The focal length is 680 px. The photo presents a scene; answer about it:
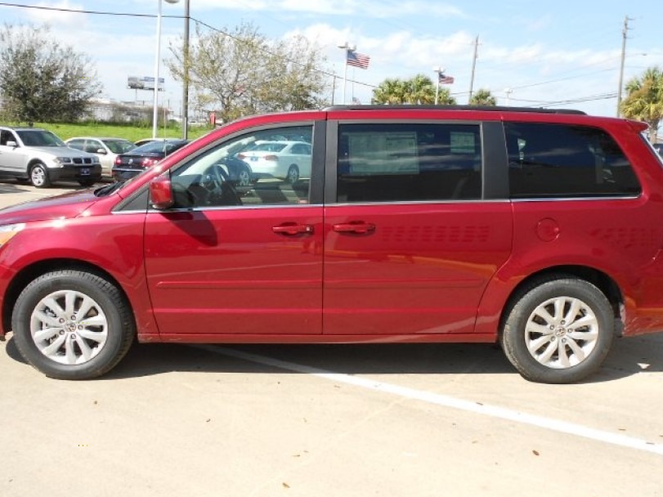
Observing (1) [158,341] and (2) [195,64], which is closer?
(1) [158,341]

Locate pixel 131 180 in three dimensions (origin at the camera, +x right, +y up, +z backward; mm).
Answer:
(-1351, 461, -4597)

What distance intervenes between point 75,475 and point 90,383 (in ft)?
4.01

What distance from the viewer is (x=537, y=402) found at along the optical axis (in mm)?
4377

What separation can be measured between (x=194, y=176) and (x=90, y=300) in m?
1.06

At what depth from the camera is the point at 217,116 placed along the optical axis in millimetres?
28977

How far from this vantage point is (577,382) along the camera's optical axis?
4725 mm

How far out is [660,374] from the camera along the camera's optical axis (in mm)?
4977

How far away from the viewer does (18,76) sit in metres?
36.9

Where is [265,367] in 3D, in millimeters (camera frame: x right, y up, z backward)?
(-475, -852, -4929)

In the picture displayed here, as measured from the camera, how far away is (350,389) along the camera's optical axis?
4.54 metres

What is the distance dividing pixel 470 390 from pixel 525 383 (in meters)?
0.42

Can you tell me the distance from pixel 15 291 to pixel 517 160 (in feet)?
11.4

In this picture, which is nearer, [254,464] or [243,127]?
[254,464]

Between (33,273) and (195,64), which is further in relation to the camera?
(195,64)

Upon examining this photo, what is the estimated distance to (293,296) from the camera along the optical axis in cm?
442

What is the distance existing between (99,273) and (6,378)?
973 millimetres

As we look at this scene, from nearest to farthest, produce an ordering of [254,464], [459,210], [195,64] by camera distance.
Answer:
[254,464] < [459,210] < [195,64]

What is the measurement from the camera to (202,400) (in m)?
4.31

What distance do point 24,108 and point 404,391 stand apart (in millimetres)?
38541

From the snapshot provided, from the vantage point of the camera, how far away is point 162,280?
4.41 metres

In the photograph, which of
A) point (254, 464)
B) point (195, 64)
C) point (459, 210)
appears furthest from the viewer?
point (195, 64)

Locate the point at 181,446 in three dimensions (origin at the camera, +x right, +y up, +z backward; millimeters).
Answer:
(-803, -1063, -3704)
